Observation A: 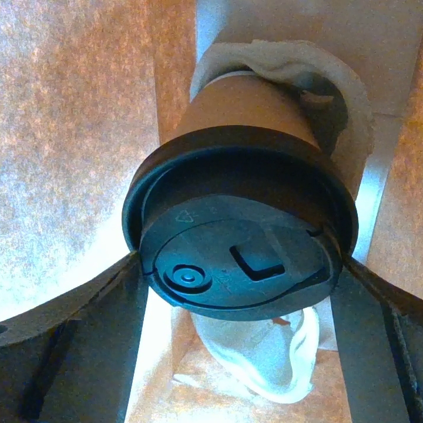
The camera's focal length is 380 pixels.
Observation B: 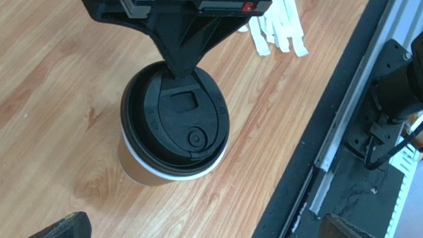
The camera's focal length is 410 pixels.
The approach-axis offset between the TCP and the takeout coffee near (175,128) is 13.5 cm.
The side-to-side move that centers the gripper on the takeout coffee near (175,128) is 2.3 cm to the left.
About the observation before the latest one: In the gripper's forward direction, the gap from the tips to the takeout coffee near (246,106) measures 5.2 cm.
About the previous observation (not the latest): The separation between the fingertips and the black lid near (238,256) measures 2.3 cm.
